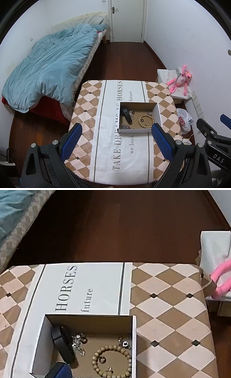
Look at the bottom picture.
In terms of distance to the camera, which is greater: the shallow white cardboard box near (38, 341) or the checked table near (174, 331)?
The checked table.

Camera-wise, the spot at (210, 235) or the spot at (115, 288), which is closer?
The spot at (115, 288).

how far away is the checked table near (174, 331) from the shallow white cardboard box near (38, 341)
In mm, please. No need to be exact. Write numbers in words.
Two hundred seventy-one millimetres.

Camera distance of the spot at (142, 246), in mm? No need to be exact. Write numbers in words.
One thousand three hundred fourteen millimetres.

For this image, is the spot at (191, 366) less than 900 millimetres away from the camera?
Yes.

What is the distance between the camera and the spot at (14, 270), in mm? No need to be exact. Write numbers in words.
Six hundred eleven millimetres.

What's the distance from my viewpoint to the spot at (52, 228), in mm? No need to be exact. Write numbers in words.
One thousand five hundred forty-seven millimetres.

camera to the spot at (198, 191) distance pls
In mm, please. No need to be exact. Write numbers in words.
One thousand eight hundred three millimetres.

